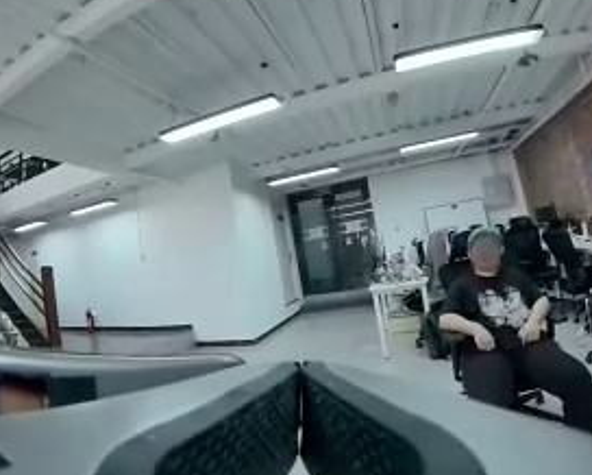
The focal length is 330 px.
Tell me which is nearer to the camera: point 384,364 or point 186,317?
point 384,364

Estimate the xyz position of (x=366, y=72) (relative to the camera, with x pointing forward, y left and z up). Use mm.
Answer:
(2984, -704, 1630)

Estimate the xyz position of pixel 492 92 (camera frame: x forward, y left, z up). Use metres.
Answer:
(3.669, -2.599, 1.869)

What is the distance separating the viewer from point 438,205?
5.001 meters

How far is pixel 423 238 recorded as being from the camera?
5065 mm

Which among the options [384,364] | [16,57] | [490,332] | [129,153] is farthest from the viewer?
[129,153]

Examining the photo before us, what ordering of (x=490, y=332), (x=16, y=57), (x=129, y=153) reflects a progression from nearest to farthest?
1. (x=490, y=332)
2. (x=16, y=57)
3. (x=129, y=153)

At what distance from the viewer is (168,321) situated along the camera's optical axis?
5139mm

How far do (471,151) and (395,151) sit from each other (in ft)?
4.298

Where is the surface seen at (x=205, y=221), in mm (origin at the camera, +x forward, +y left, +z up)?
(4974, 1393, 241)

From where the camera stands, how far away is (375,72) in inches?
117.50

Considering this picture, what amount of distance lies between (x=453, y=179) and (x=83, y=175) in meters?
5.668

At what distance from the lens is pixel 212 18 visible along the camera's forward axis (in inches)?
77.23

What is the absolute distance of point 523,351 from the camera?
134.0 centimetres

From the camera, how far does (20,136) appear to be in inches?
105.84

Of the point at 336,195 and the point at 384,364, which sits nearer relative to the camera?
the point at 384,364

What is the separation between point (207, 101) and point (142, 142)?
4.038 ft

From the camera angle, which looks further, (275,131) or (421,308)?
(275,131)

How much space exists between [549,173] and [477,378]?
462.2 cm

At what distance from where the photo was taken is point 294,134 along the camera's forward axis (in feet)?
14.376

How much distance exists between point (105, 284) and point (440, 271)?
5.501 m

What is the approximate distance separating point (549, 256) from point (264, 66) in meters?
4.027

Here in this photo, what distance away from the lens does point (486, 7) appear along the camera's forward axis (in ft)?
6.728
